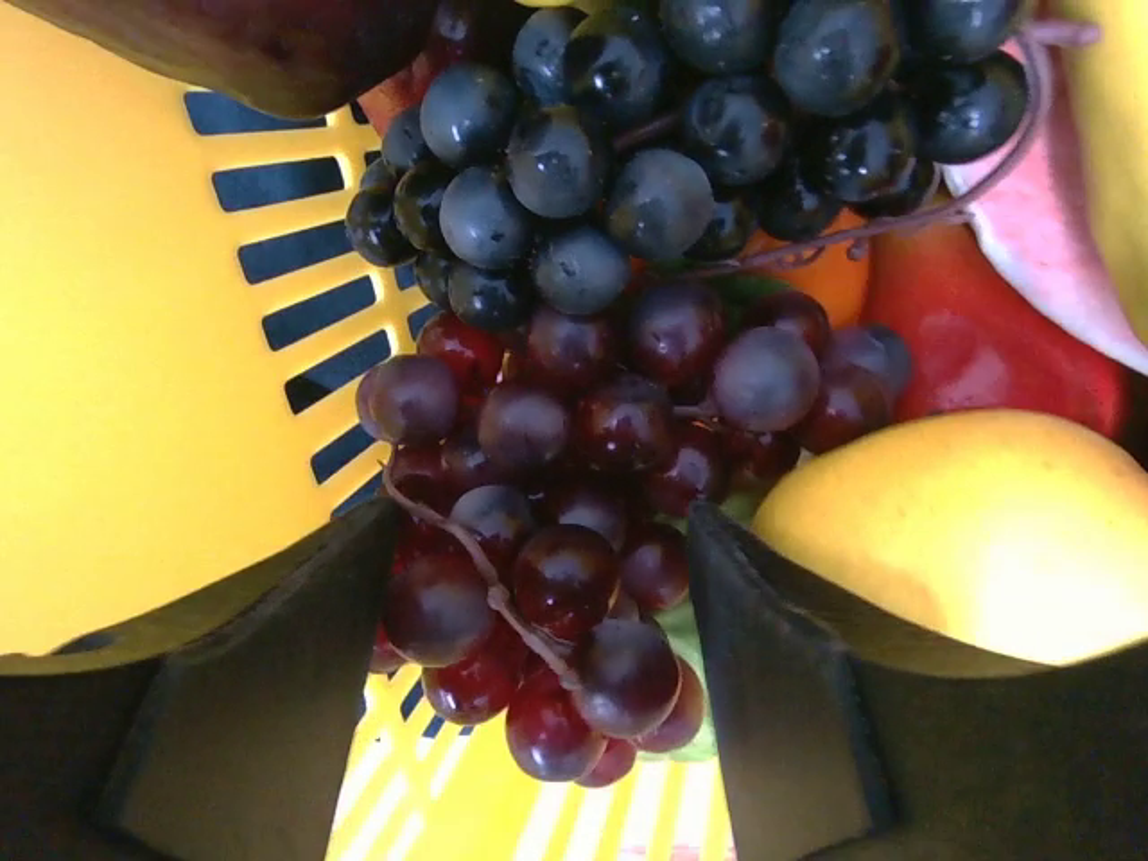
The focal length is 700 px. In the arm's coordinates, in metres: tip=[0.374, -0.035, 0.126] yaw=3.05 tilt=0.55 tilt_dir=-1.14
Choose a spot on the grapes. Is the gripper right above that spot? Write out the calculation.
Grapes: pixel (574, 467)
Going straight down, the gripper lands at: (538, 517)
Gap right in the picture ≈ 0.007 m
Gap up in the picture ≈ 0.012 m
Picture right, in the arm's axes = (cos(yaw), sin(yaw)) = (cos(3.05), sin(3.05)) = (-0.996, 0.091)
Picture up, in the arm's axes = (-sin(yaw), cos(yaw)) = (-0.091, -0.996)
Move = gap right × picture right + gap up × picture up = 0.007 × (-0.996, 0.091) + 0.012 × (-0.091, -0.996) = (-0.008, -0.011) m
Target = tip + move = (0.374, -0.035) + (-0.008, -0.011) = (0.366, -0.046) m
Length of the move = √((-0.008)² + (-0.011)²) = 0.014 m
Lined up (within 0.02 m)? 0.014 < 0.02, so yes
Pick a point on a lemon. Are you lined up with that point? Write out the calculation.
Lemon: pixel (969, 522)
Going straight down, the gripper lands at: (538, 517)
Gap right in the picture ≈ 0.077 m
Gap up in the picture ≈ 0.019 m
Picture right, in the arm's axes = (cos(yaw), sin(yaw)) = (cos(3.05), sin(3.05)) = (-0.996, 0.091)
Picture up, in the arm's axes = (-sin(yaw), cos(yaw)) = (-0.091, -0.996)
Move = gap right × picture right + gap up × picture up = 0.077 × (-0.996, 0.091) + 0.019 × (-0.091, -0.996) = (-0.078, -0.012) m
Target = tip + move = (0.374, -0.035) + (-0.078, -0.012) = (0.296, -0.047) m
Length of the move = √((-0.078)² + (-0.012)²) = 0.079 m
Lined up (within 0.02 m)? 0.079 ≥ 0.02, so no
